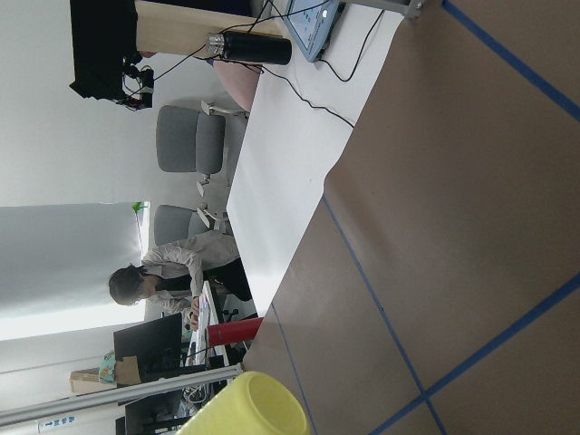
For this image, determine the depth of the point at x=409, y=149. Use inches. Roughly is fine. 24 in
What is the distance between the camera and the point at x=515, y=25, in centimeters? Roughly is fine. 44 cm
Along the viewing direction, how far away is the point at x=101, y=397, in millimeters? 1185 mm
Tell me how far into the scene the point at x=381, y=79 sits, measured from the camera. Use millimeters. 647 mm
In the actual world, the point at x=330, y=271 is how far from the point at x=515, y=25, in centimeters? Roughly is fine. 52 cm
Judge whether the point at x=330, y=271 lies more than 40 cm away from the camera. yes
